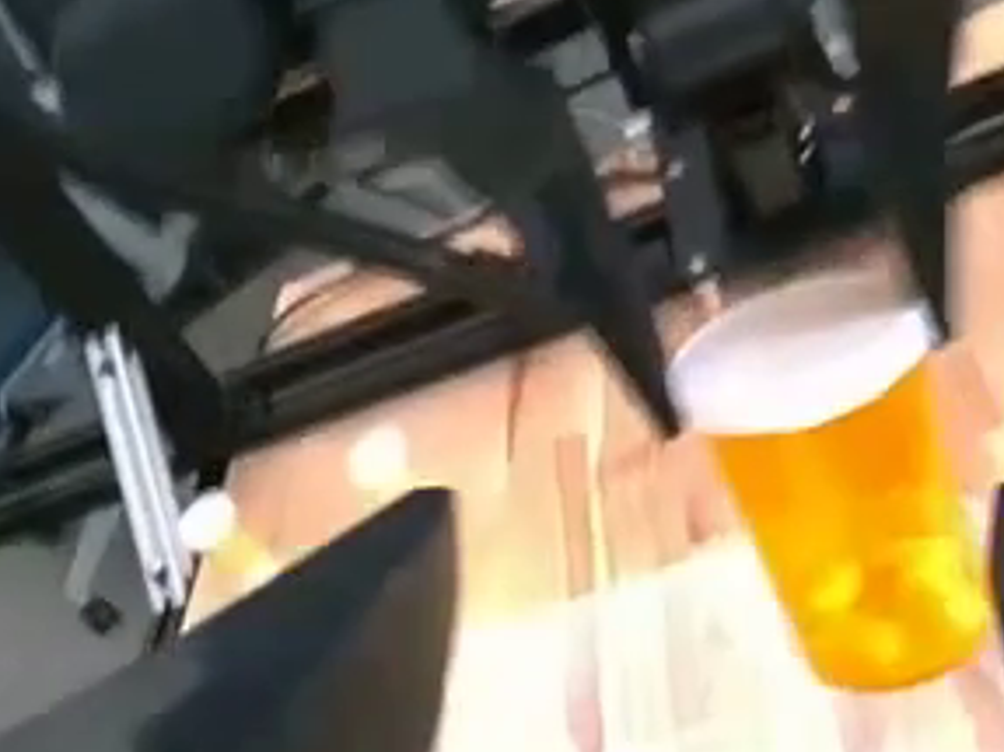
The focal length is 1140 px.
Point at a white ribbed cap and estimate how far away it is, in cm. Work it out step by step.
Pixel: (806, 351)
Opposite edges: (678, 400), (924, 310)
Size in pixels = √((924 − 678)² + (400 − 310)²) = 262 px
Actual size ≈ 4.5 cm
Depth = focal length × actual size / size in pixels = 1140 × 4.5 / 262 = 19.6 cm
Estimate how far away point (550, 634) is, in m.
0.475
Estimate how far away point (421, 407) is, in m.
0.636
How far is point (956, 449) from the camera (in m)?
0.470
